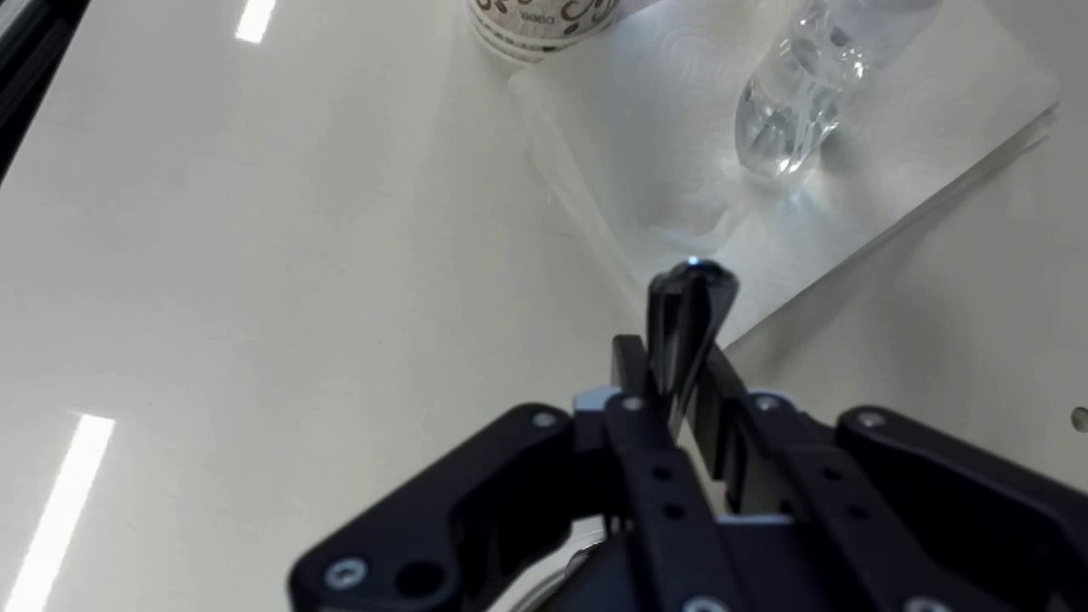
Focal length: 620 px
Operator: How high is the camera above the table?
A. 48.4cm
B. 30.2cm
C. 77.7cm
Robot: B.
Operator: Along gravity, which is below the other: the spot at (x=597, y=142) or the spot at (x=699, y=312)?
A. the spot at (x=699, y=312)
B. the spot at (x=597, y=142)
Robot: B.
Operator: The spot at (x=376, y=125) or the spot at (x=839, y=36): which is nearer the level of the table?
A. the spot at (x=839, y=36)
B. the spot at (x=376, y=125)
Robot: B.
